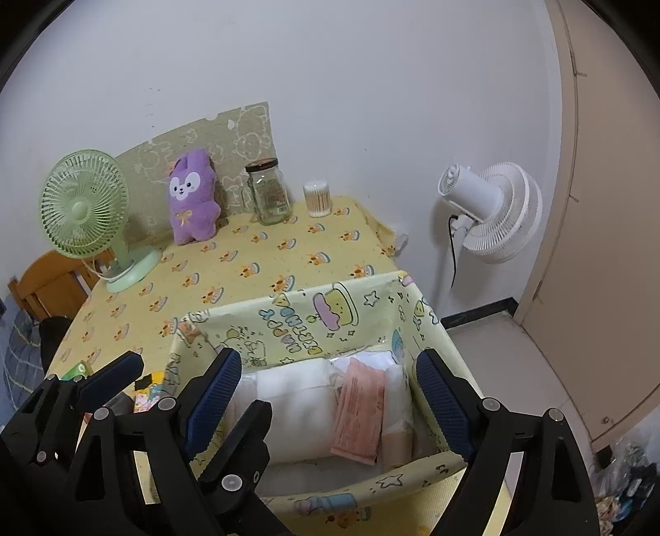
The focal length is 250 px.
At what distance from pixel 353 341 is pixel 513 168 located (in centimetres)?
62.0

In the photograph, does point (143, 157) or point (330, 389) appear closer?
point (330, 389)

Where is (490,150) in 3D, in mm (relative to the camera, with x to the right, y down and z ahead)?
(514, -424, 601)

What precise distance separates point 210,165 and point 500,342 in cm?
136.4

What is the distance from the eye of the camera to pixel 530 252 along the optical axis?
0.875 m

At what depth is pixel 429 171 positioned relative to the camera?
0.638m

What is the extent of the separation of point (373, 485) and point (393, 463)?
0.242 feet

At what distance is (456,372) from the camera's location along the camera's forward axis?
5.10 inches

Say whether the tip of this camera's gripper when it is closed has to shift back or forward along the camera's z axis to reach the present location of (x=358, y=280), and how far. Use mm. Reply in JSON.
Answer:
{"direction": "forward", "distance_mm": 72}

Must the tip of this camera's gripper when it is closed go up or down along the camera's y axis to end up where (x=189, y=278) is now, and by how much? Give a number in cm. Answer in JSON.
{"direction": "up", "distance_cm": 4.7}

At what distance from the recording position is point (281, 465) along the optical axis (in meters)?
0.169

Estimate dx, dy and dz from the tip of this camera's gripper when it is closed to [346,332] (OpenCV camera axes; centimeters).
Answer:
(1.5, 0.6, 9.1)

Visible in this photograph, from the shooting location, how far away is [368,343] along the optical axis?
0.774 ft

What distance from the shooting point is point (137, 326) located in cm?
33.3

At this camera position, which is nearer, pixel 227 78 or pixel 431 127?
pixel 227 78

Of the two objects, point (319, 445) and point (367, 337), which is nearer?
point (319, 445)

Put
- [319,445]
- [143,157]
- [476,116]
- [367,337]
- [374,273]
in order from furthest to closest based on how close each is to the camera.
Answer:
1. [476,116]
2. [143,157]
3. [374,273]
4. [367,337]
5. [319,445]

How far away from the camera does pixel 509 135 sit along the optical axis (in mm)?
567

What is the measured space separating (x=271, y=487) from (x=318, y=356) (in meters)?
0.130

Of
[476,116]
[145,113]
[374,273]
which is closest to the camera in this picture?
[374,273]

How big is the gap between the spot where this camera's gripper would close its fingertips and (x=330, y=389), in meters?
0.085

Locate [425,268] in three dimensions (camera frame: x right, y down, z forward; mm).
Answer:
(343, -55, 852)

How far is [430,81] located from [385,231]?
1.517 feet

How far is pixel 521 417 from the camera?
5.9cm

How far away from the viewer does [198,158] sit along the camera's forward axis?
48.8 centimetres

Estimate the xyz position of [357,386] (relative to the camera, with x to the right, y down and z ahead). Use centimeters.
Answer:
(2.4, 8.6, 20.0)

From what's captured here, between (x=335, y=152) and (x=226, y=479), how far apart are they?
65.4 cm
